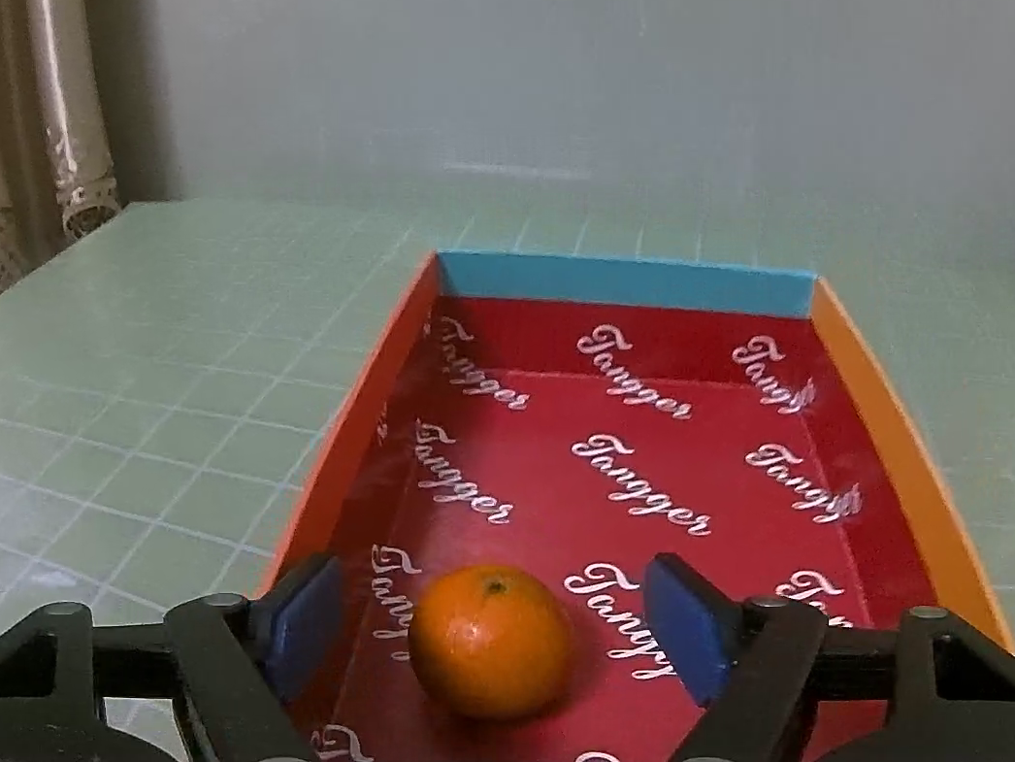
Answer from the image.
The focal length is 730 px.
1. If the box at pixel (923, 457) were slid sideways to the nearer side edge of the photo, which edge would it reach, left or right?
right
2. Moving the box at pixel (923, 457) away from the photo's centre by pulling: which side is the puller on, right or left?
right
